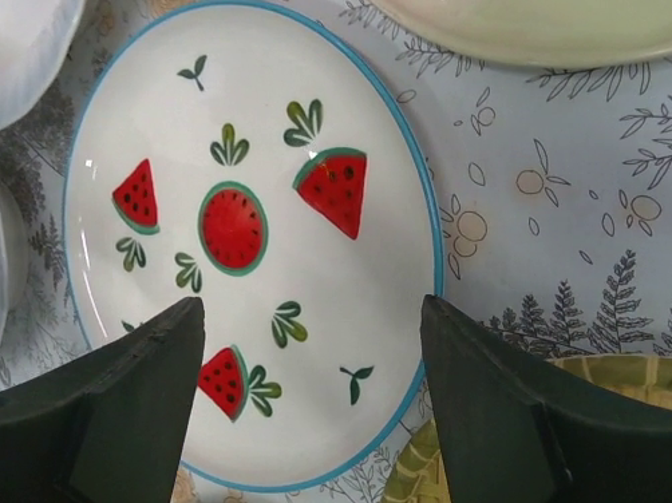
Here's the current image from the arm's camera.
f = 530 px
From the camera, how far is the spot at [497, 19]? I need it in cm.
16.5

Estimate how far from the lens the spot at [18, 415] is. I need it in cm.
6.5

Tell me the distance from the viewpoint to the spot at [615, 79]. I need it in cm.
15.8

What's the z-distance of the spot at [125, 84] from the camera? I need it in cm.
24.1

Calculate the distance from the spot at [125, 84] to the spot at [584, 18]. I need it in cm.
19.3

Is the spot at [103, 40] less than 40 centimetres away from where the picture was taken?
Yep

